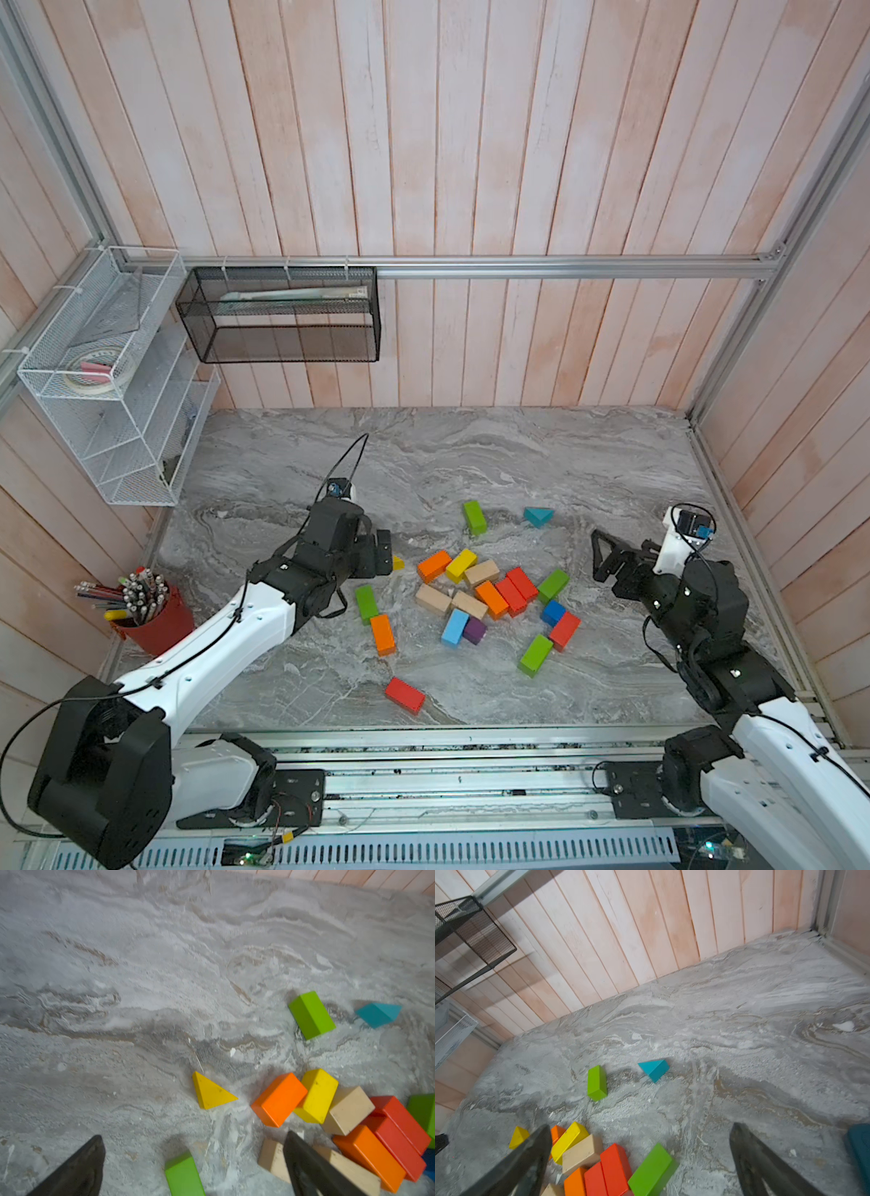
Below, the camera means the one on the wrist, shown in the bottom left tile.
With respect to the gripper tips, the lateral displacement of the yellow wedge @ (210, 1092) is 18 mm right.
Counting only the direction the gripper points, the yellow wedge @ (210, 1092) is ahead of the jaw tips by 91 mm.
